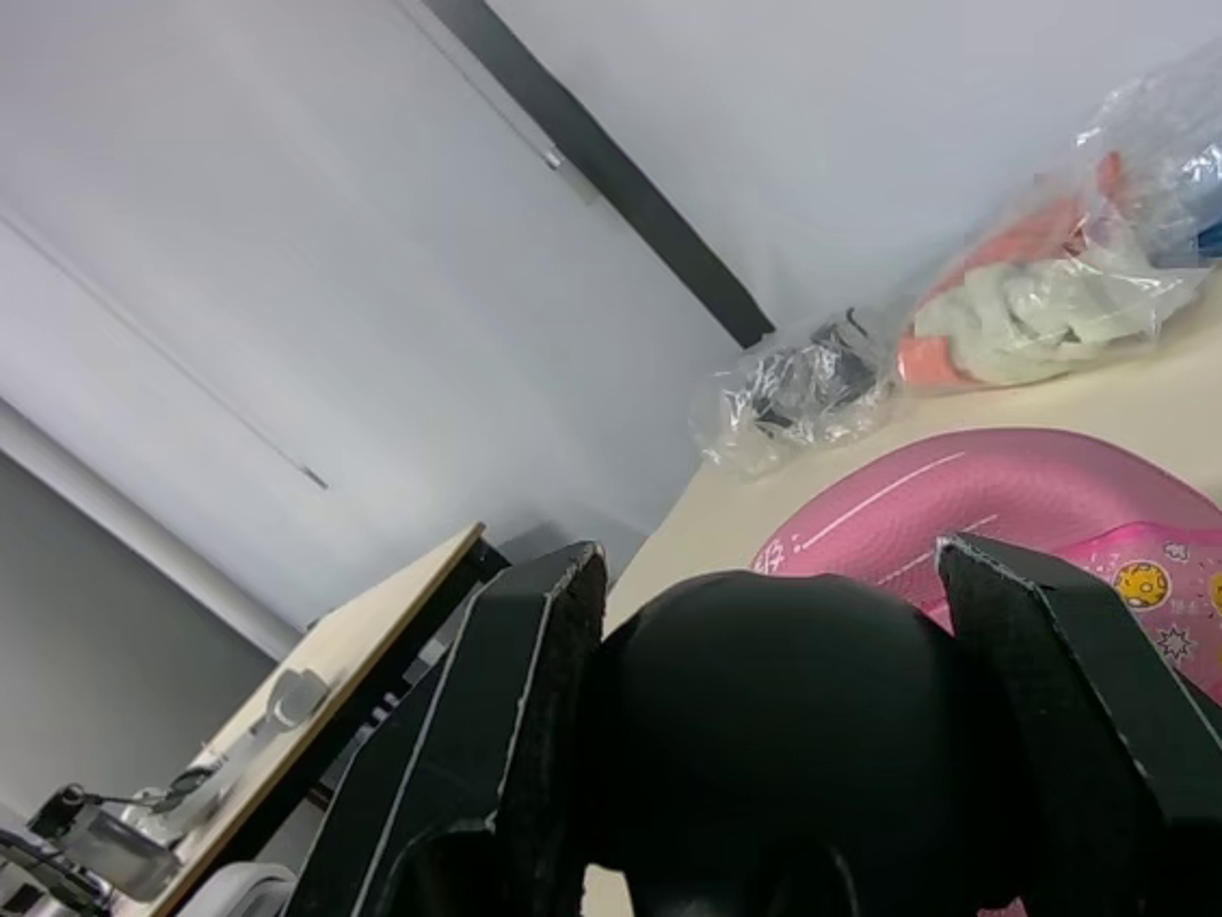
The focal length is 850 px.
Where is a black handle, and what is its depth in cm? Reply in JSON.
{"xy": [779, 758], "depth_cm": 6.8}
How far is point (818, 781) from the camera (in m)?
0.066
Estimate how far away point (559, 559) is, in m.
0.088
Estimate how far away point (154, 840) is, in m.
1.187
